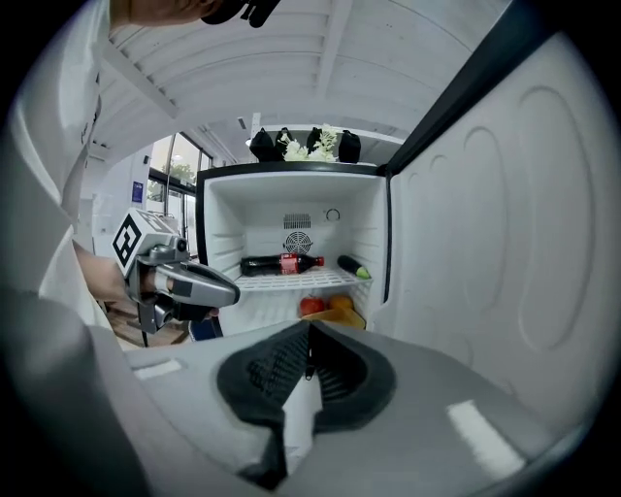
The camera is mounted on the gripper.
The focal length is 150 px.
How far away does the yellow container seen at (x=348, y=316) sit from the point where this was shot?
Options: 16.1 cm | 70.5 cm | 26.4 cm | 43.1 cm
43.1 cm
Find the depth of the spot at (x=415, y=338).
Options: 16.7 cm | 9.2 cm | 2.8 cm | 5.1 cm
16.7 cm
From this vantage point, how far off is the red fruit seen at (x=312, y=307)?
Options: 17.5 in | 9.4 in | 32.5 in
17.5 in
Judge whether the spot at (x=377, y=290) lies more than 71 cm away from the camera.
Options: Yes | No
No
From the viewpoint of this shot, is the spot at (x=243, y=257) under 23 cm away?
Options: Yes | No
No
